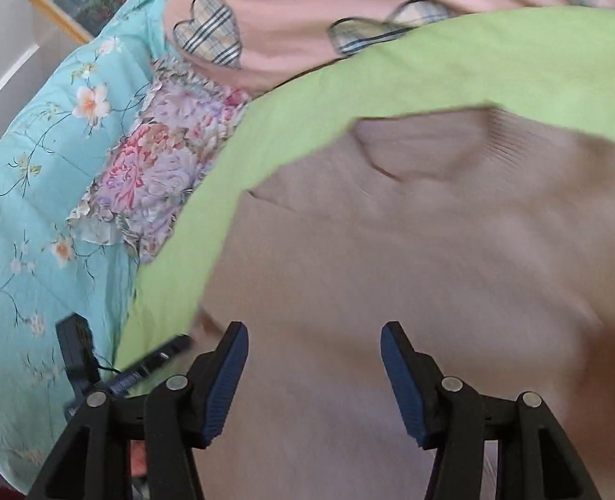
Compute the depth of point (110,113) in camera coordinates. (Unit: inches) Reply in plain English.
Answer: From the lens, point (110,113) is about 21.0 inches away.
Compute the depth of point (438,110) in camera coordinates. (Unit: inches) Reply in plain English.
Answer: From the lens, point (438,110) is about 9.8 inches away.
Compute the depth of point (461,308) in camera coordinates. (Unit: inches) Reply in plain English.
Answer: From the lens, point (461,308) is about 6.5 inches away.
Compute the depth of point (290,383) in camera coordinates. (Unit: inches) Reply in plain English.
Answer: From the lens, point (290,383) is about 8.6 inches away.
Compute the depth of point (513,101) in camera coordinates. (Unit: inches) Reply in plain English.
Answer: From the lens, point (513,101) is about 7.8 inches away.
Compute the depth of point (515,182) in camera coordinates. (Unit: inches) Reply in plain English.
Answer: From the lens, point (515,182) is about 6.8 inches away.
